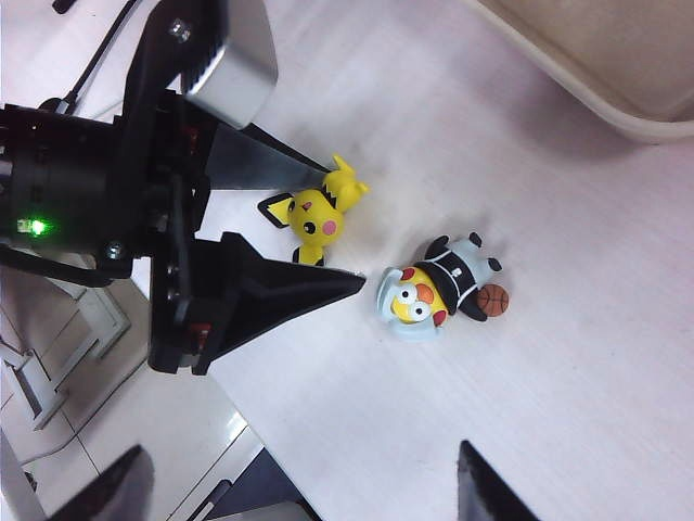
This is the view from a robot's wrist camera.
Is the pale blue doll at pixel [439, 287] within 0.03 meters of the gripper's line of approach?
No.
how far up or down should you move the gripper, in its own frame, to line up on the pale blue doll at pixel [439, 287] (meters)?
Down by 0.052 meters.
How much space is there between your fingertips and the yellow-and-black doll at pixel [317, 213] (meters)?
0.179 meters.
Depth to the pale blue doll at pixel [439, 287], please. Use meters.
0.235 meters.
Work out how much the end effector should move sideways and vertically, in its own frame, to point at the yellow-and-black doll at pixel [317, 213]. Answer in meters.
Left by 0.014 meters, down by 0.035 meters.
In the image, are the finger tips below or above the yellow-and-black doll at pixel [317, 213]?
Below.
